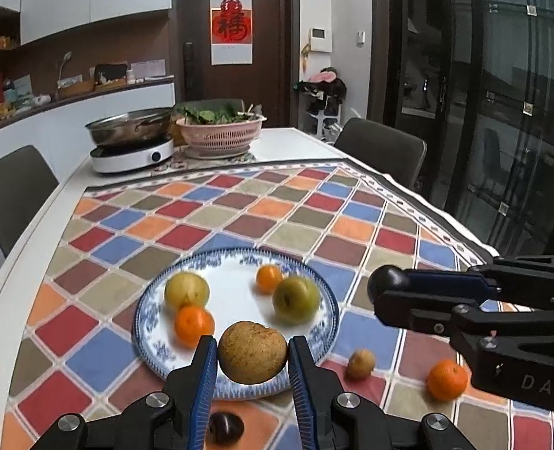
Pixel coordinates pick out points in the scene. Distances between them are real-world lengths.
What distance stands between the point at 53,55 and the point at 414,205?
232.8 centimetres

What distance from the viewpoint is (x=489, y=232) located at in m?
1.239

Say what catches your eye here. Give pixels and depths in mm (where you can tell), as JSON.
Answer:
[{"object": "larger green fruit", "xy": [296, 299], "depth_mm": 281}, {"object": "yellow-green fruit", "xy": [186, 289], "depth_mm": 282}, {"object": "pan", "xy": [131, 135], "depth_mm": 689}, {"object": "small brown fruit", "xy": [362, 362], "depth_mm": 237}, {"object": "small orange", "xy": [269, 277]}, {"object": "blue-rimmed plate", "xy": [153, 312], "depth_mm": 291}]

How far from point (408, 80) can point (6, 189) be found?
2.826 metres

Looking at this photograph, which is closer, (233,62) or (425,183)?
(425,183)

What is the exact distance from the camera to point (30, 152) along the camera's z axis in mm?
716

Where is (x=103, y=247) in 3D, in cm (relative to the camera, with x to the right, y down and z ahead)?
(-27.4, 2.8, 41.8)

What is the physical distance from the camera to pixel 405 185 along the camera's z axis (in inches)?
29.51

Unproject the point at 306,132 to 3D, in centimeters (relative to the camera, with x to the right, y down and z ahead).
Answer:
(24.4, -75.0, 235.1)

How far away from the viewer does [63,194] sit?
0.625 metres

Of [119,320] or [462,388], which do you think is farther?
[119,320]

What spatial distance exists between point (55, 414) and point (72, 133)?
6.308 ft

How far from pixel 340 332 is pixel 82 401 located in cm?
26.7

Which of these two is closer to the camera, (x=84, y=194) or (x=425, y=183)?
(x=84, y=194)

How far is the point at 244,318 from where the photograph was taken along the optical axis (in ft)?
0.993

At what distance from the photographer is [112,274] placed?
36.1cm

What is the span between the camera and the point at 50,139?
1475 millimetres

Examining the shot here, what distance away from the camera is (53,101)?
1.530 m
